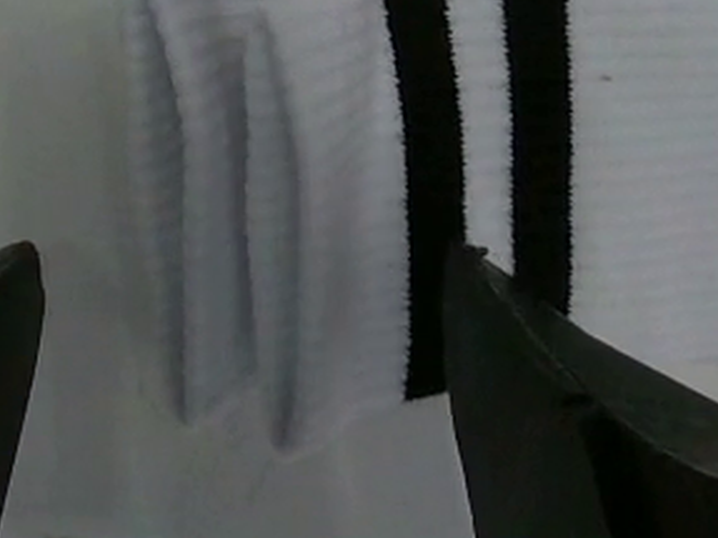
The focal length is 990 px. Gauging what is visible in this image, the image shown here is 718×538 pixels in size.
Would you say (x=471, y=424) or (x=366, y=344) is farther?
(x=366, y=344)

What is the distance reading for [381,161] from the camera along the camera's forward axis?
0.518 feet

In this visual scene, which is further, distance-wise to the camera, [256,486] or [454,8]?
[256,486]

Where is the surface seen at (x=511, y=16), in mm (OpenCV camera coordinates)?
(23, -39, 150)

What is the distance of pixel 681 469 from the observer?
0.073m

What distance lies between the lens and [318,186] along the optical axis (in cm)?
15.8

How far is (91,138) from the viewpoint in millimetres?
148

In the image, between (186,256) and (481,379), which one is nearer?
(481,379)

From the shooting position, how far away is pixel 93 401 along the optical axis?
0.546 feet

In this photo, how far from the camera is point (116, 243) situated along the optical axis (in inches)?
6.14

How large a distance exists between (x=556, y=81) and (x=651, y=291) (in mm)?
43

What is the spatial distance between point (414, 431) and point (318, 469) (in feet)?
0.059

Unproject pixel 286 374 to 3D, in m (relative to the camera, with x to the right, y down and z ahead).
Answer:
(-0.013, 0.018, 0.171)

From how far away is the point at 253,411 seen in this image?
173 mm

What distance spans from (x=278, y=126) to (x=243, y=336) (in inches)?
1.45

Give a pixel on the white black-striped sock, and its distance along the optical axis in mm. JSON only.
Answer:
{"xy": [454, 168], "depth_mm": 159}

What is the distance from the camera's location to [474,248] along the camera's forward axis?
5.91 inches

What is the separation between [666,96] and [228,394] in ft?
0.288
